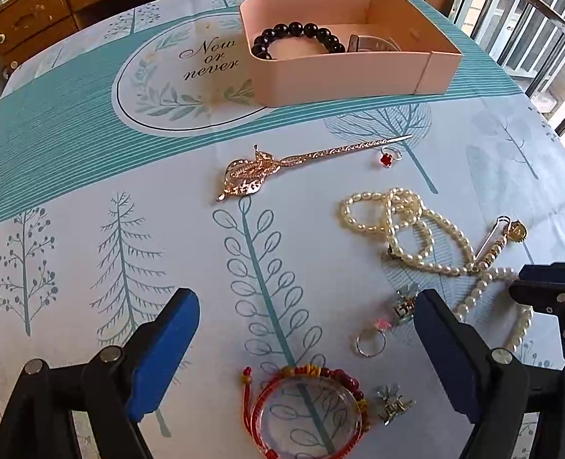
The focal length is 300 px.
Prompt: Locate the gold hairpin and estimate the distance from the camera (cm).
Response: [250, 174], 19.4 centimetres

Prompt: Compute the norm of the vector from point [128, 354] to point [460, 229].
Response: Approx. 20.2 centimetres.

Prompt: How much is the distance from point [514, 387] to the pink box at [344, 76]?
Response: Approx. 22.0 centimetres.

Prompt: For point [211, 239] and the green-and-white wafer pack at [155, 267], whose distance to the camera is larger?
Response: There isn't a green-and-white wafer pack in this view.

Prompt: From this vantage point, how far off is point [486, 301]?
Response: Approx. 16.2 centimetres.

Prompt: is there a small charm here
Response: Yep.

